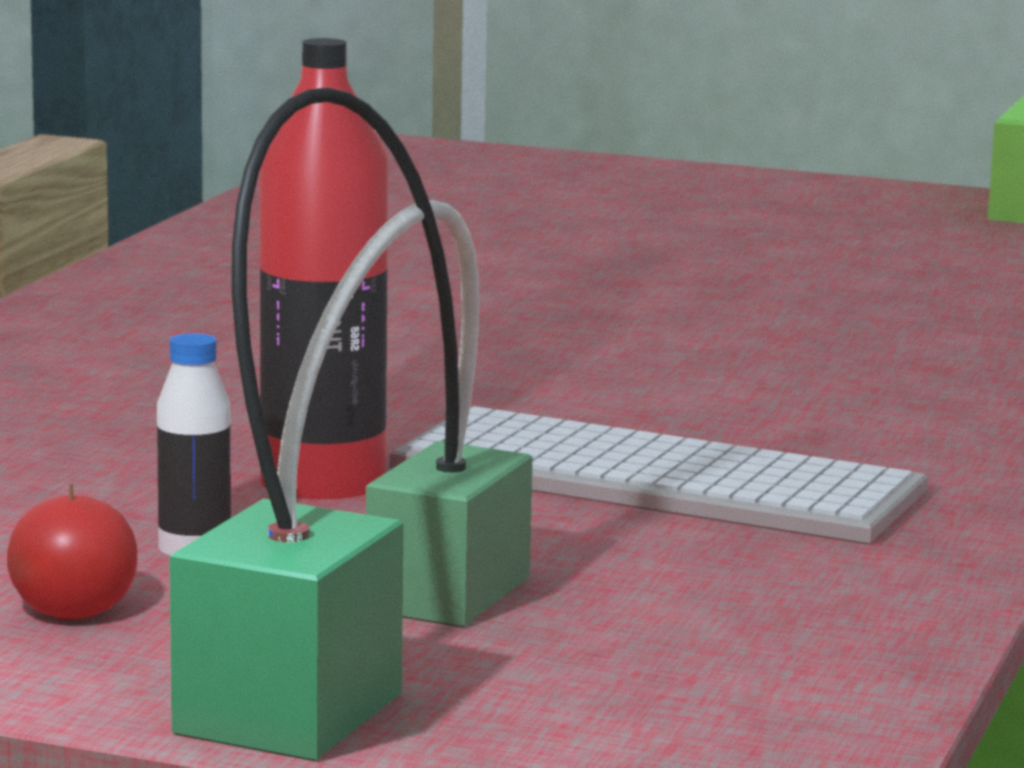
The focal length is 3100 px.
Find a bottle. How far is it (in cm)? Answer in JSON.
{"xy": [192, 445], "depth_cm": 199.2}
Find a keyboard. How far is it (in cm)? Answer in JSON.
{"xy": [693, 475], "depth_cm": 215.1}
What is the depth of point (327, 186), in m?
2.074
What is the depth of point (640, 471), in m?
2.163
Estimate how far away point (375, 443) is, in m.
2.146
